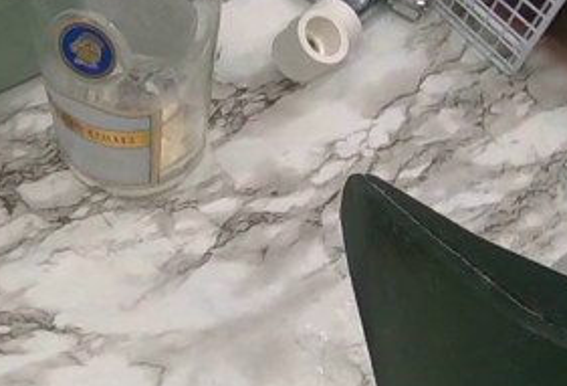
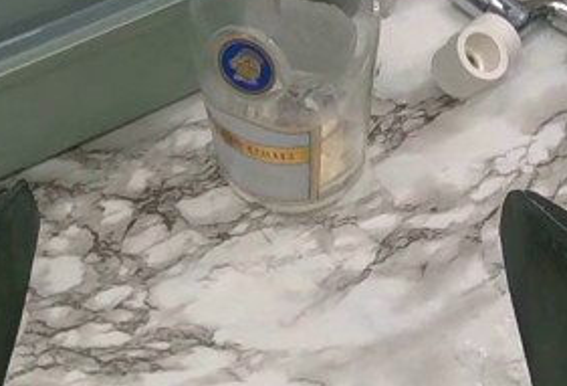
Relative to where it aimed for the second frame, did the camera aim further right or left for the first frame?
right
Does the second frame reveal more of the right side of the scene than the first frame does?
no
